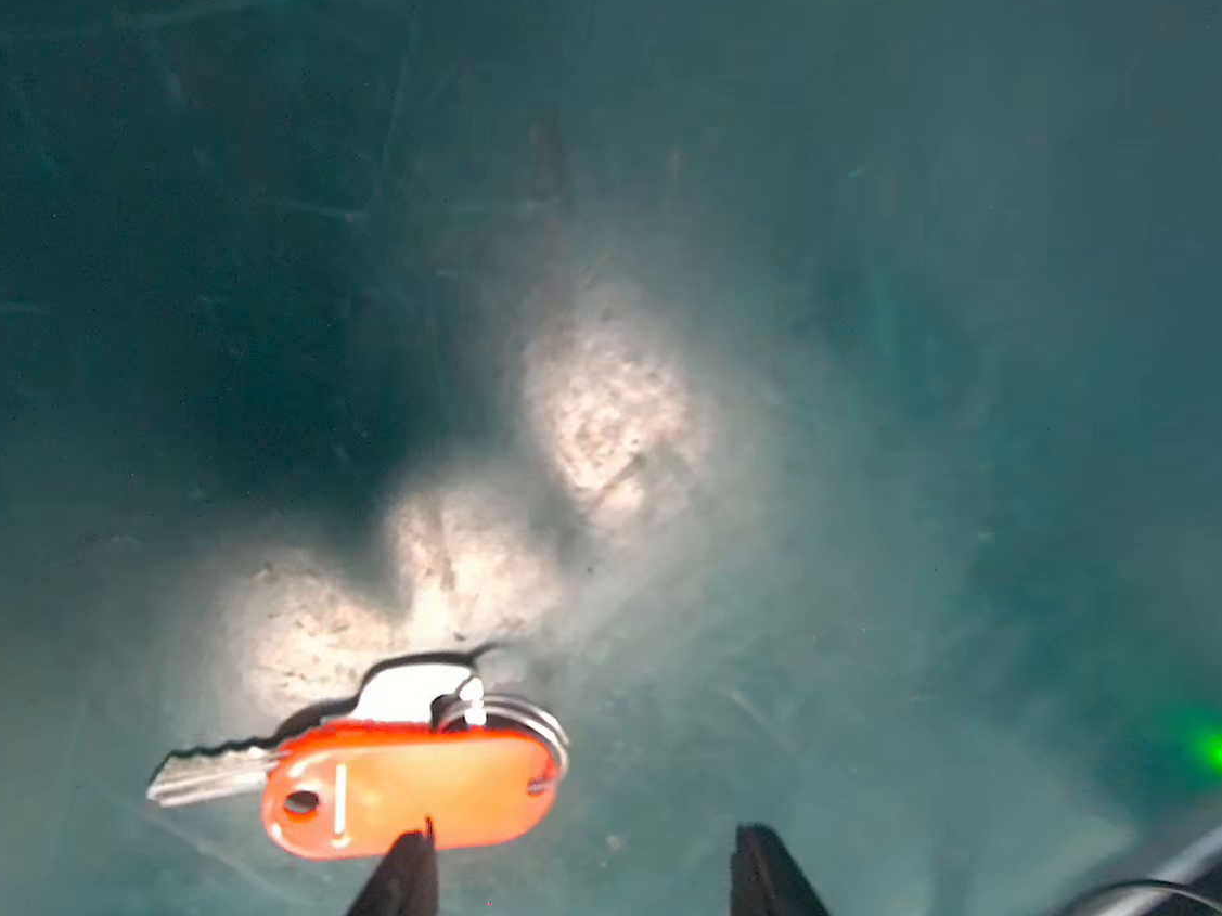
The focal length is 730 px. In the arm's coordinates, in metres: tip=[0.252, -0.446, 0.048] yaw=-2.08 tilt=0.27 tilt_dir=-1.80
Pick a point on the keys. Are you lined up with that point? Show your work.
Keys: pixel (413, 791)
Spot straight below the gripper: (521, 679)
Gap right in the picture ≈ -0.019 m
Gap up in the picture ≈ -0.017 m
Picture right, in the arm's axes = (cos(yaw), sin(yaw)) = (cos(-2.08), sin(-2.08)) = (-0.487, -0.873)
Picture up, in the arm's axes = (-sin(yaw), cos(yaw)) = (0.873, -0.487)
Move = gap right × picture right + gap up × picture up = -0.019 × (-0.487, -0.873) + (-0.017) × (0.873, -0.487) = (-0.006, 0.025) m
Target = tip + move = (0.252, -0.446) + (-0.006, 0.025) = (0.246, -0.421) m
Length of the move = √((-0.006)² + 0.025²) = 0.026 m
Lined up (within 0.02 m)? 0.026 ≥ 0.02, so no
